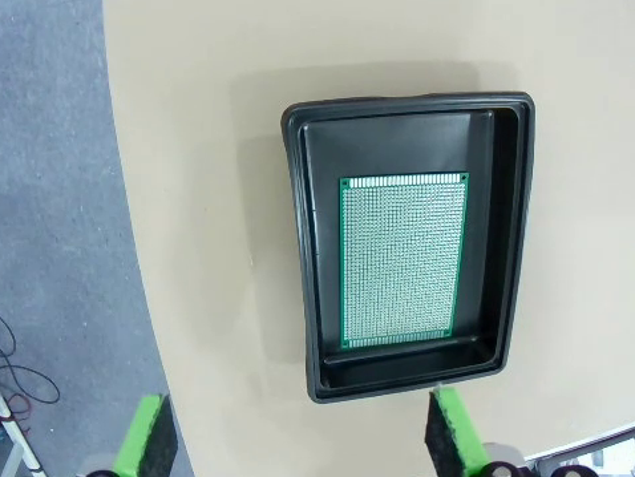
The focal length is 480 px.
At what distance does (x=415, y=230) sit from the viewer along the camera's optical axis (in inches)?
11.51

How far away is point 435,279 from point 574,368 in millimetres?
182

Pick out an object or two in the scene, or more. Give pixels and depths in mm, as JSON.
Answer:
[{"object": "flat board", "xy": [403, 263], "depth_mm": 301}]

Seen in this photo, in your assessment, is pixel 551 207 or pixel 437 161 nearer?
pixel 437 161

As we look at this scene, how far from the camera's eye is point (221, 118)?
25.4 cm

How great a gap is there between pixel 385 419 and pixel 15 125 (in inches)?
43.87

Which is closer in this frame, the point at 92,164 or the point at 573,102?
the point at 573,102

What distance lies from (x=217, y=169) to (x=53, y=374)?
1.387m

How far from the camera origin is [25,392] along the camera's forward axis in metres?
1.335

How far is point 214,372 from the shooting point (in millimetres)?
322

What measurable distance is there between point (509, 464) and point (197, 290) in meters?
0.234

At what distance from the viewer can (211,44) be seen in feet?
0.778

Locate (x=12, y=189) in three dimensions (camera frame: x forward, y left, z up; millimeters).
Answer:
(1066, 791, 135)

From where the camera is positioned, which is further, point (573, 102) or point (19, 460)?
point (19, 460)

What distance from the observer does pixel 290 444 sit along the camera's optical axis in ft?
1.178

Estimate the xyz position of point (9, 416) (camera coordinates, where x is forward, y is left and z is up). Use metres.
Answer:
(1.348, 1.075, -0.618)

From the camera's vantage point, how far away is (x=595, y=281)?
0.332 m

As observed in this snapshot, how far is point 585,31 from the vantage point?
0.832 ft
